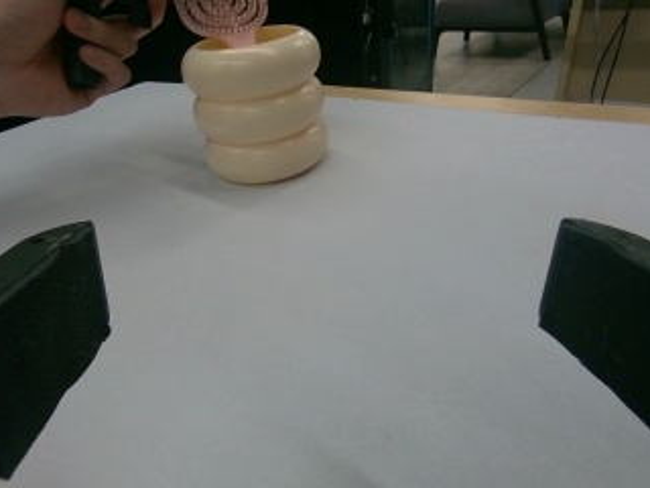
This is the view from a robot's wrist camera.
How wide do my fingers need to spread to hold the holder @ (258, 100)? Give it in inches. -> 3.9 inches.
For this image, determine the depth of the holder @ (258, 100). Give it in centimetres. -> 30.6 centimetres.
